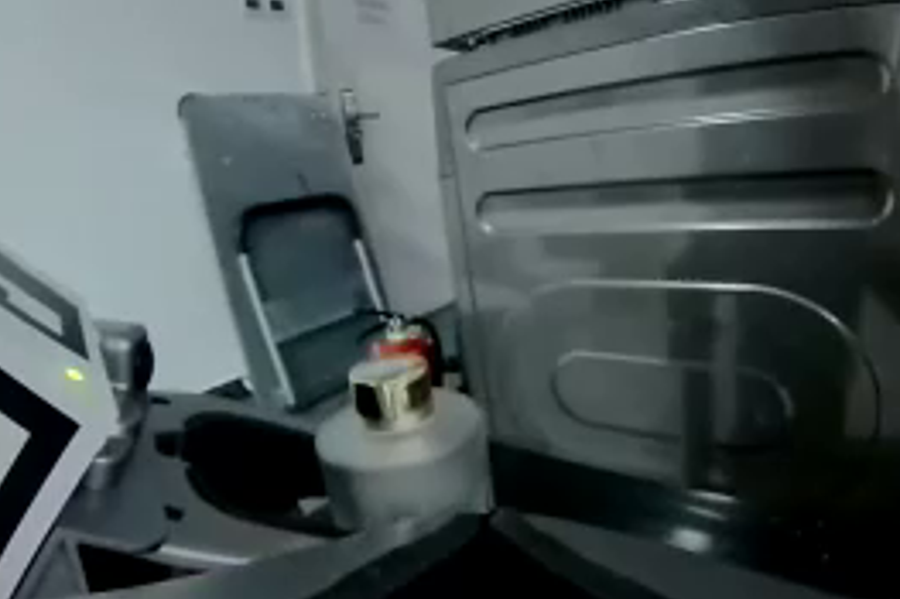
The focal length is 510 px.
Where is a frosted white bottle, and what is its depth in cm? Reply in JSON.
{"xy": [405, 450], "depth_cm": 16.8}
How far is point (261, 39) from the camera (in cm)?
181.4
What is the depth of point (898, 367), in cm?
35.9
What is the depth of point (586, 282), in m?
0.518
